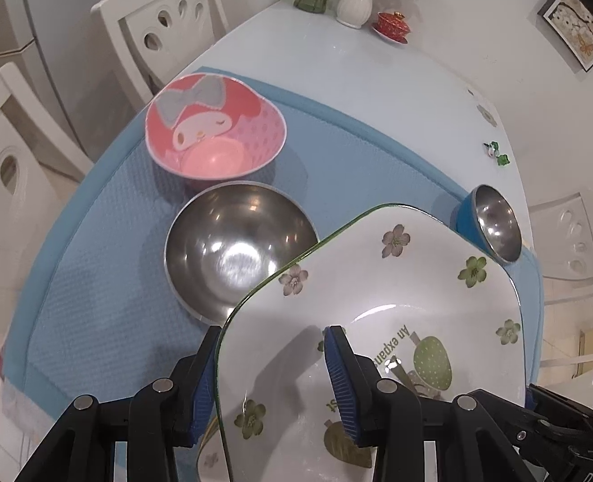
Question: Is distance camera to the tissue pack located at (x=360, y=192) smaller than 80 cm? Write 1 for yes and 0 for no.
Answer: tissue pack not found

Question: Locate a white desk with one point.
Answer: (x=322, y=74)

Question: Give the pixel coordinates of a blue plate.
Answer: not in view

Question: How far does the camera sit from the blue mat located at (x=97, y=277)? Measure in cm.
Answer: 19.0 cm

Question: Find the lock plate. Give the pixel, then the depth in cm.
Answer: not in view

Question: is there a flower plate here
Write 1 for yes and 0 for no.
Answer: 1

